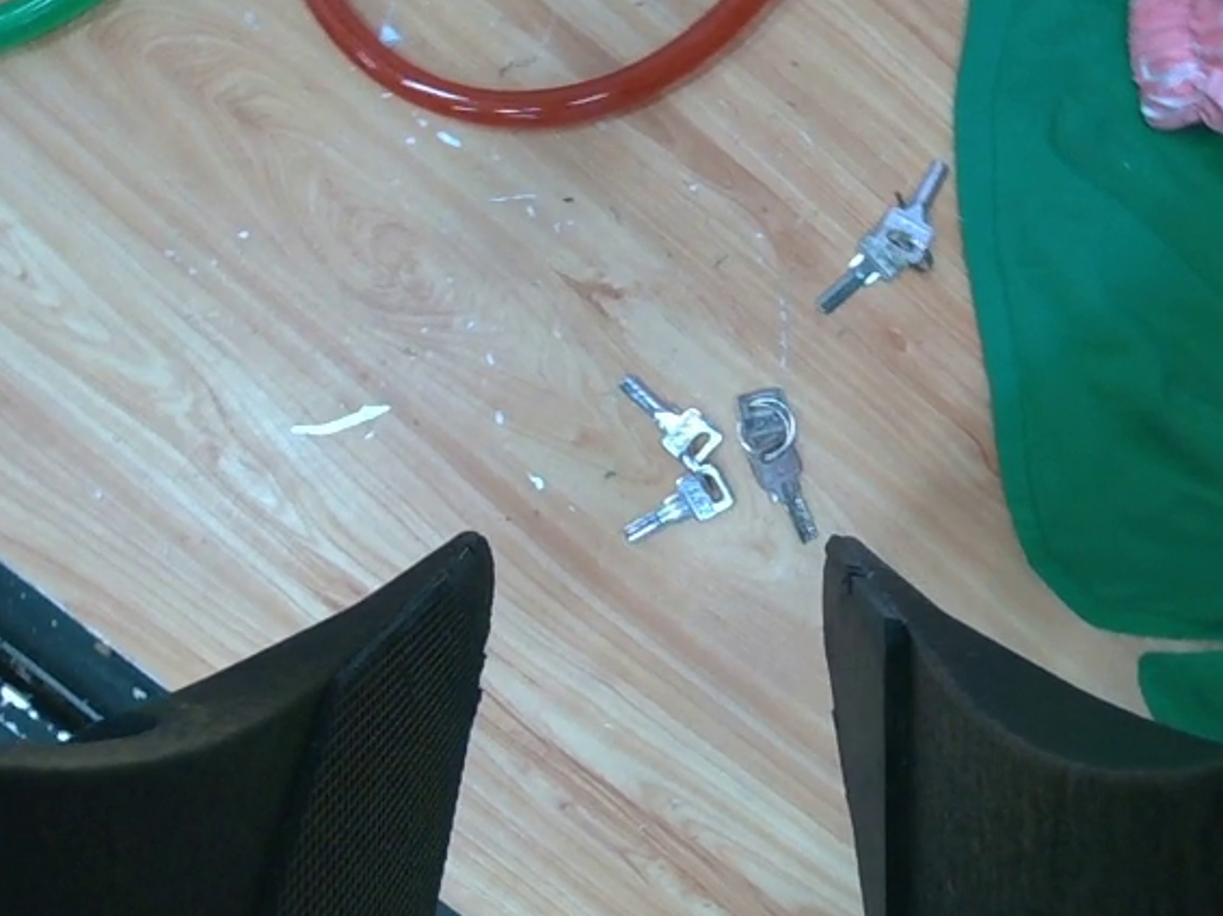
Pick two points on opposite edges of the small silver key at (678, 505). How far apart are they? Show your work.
Actual size ≈ 4.0 cm
Opposite edges: (625, 532), (724, 483)
Size in the image = √((724 - 625)² + (532 - 483)²) = 110 px
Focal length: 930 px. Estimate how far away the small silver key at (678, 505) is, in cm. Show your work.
Depth = focal length × actual size / size in the image = 930 × 4.0 / 110 = 33.8 cm
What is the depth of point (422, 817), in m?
0.11
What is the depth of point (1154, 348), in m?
0.34
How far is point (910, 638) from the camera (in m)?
0.10
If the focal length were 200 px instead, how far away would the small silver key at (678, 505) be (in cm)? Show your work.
Depth = focal length × actual size / size in the image = 200 × 4.0 / 110 = 7.3 cm
